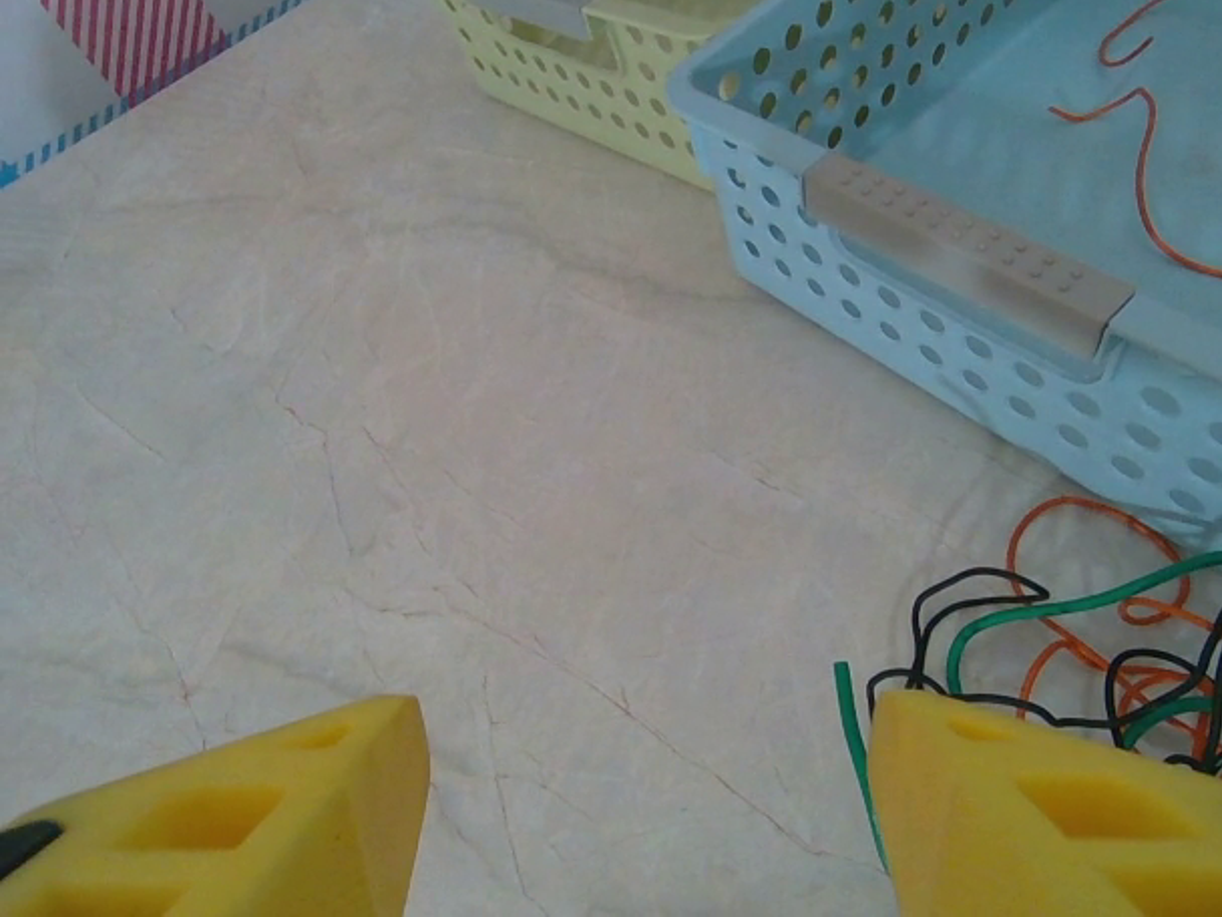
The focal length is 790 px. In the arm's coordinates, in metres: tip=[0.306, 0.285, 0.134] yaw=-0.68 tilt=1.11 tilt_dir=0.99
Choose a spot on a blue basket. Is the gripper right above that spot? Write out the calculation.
Blue basket: at (909, 198)
Spot straight below the gripper: (749, 877)
Error right in the picture ≈ 0.057 m
Error up in the picture ≈ 0.125 m
Picture right, in the arm's axes = (cos(yaw), sin(yaw)) = (cos(-0.68), sin(-0.68)) = (0.778, -0.629)
Picture up, in the arm's axes = (-sin(yaw), cos(yaw)) = (0.629, 0.778)
Move = error right × picture right + error up × picture up = 0.057 × (0.778, -0.629) + 0.125 × (0.629, 0.778) = (0.123, 0.061) m
New position = tip + move = (0.306, 0.285) + (0.123, 0.061) = (0.429, 0.346) m
Length of the move = √(0.123² + 0.061²) = 0.137 m
Lined up (within 0.02 m)? 0.137 ≥ 0.02, so no
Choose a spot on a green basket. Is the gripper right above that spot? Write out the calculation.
Green basket: at (573, 37)
Spot straight below the gripper: (749, 877)
Error right in the picture ≈ -0.032 m
Error up in the picture ≈ 0.259 m
Picture right, in the arm's axes = (cos(yaw), sin(yaw)) = (cos(-0.68), sin(-0.68)) = (0.778, -0.629)
Picture up, in the arm's axes = (-sin(yaw), cos(yaw)) = (0.629, 0.778)
Move = error right × picture right + error up × picture up = -0.032 × (0.778, -0.629) + 0.259 × (0.629, 0.778) = (0.138, 0.222) m
New position = tip + move = (0.306, 0.285) + (0.138, 0.222) = (0.444, 0.507) m
Length of the move = √(0.138² + 0.222²) = 0.261 m
Lined up (within 0.02 m)? 0.261 ≥ 0.02, so no
